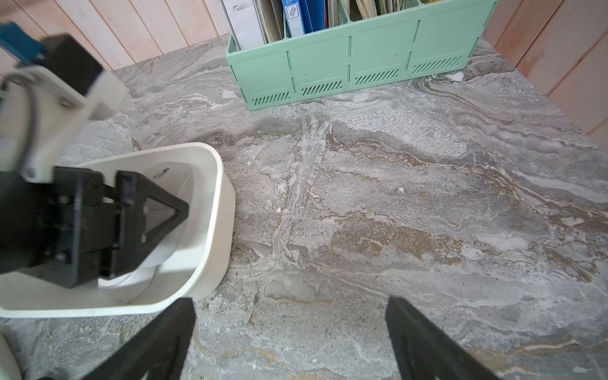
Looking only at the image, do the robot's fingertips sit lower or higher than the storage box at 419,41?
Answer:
lower
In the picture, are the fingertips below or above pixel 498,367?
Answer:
above
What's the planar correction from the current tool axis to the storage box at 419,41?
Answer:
16.2 centimeters to the right and 12.2 centimeters up
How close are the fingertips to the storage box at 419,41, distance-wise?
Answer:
33.2 centimeters
